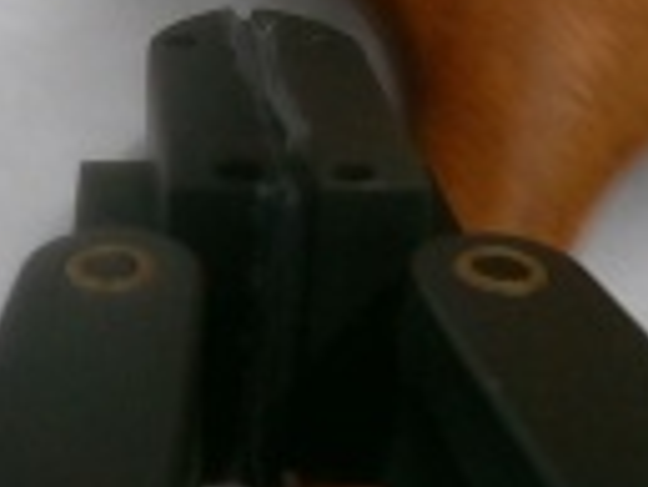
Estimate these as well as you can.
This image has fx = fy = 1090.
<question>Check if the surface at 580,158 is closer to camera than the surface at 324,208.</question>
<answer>No</answer>
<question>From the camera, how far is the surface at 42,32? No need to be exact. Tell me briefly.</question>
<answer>I'd say 4 inches.</answer>
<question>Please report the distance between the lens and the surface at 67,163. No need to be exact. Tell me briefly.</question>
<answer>Maybe 4 inches.</answer>
